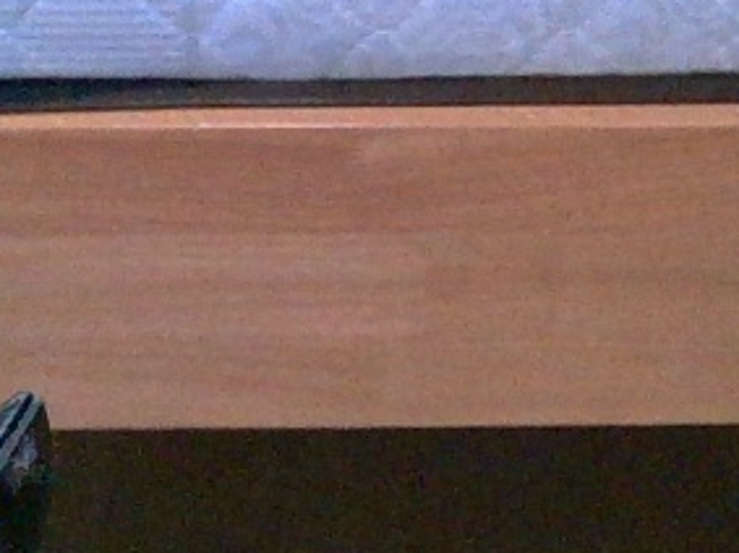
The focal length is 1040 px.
Q1. Using depth, how far is point (348, 389) from point (387, 324)? Answer in a sentence.
A1. Point (387, 324) lies at a distance from point (348, 389) of about 0.040 m.

Q2. what is distance between point (528, 345) and point (596, 343)
Answer in a sentence.
A2. The direct distance between point (528, 345) and point (596, 343) works out to 0.029 m.

Q3. When you look at this picture and think about how far things are from the camera, which would you say is nearer, point (9, 53) or point (348, 389)? Answer in a sentence.
A3. Comparing how far point (9, 53) and point (348, 389) are from the camera, the nearer is point (9, 53).

Q4. Depth of point (596, 343) from the viewer? Answer in a sentence.
A4. From where the picture was taken, point (596, 343) is about 0.449 m away.

